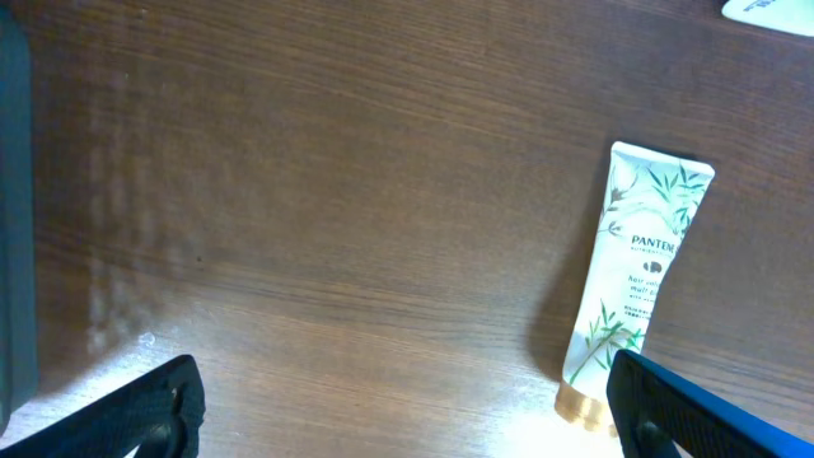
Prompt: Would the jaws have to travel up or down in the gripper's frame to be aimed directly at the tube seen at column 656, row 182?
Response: down

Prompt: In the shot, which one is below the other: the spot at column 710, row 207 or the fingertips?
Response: the fingertips

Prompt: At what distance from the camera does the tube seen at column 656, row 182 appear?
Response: roughly 29.7cm

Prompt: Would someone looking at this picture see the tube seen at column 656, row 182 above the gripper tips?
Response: yes

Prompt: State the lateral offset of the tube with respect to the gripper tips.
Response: 18.0cm to the right

